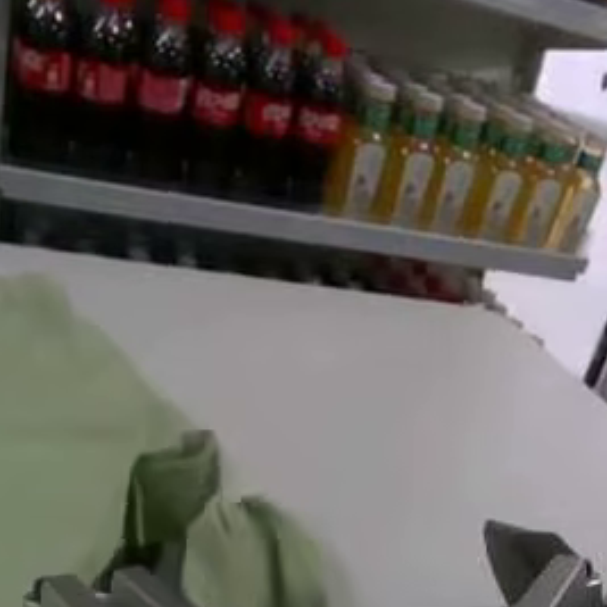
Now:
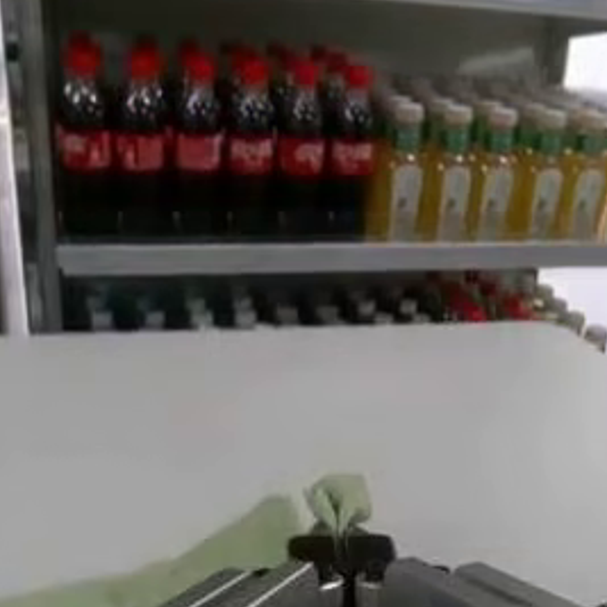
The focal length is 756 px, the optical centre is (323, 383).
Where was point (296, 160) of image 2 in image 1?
[262, 118]
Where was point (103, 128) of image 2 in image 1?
[64, 49]
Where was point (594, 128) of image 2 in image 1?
[557, 138]
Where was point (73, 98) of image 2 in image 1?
[37, 12]
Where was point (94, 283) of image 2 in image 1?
[34, 215]
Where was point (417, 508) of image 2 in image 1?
[338, 463]
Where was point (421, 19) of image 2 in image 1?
[406, 3]
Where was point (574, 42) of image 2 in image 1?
[549, 54]
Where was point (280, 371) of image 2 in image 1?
[216, 315]
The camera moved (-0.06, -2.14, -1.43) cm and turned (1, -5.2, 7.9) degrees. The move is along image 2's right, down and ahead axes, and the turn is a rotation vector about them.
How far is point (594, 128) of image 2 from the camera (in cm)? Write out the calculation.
In image 1: (557, 138)
Lens distortion: small
Corrected for the turn = (557, 138) rotated by (-1, 5.2, -7.9) degrees = (596, 110)
Disparity in y = 110 - 128 = -18 px
Pixels from centre = 110 - 383 = -273 px
Depth = (focal length × move down - pixels from centre × move ahead) / disparity = (756 × (-2.14) - (-273) × (-1.43)) / (-18) = (-1617.84 - 390.39) / (-18) = -2008.23 / (-18) = 111.6 cm
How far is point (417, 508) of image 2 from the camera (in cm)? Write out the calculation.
In image 1: (338, 463)
Lens distortion: small
Corrected for the turn = (338, 463) rotated by (-1, 5.2, -7.9) degrees = (419, 469)
Disparity in y = 469 - 508 = -39 px
Pixels from centre = 469 - 383 = 86 px
Depth = (focal length × move down - pixels from centre × move ahead) / disparity = (756 × (-2.14) - 86 × (-1.43)) / (-39) = (-1617.84 - (-122.98)) / (-39) = -1494.86 / (-39) = 38.3 cm
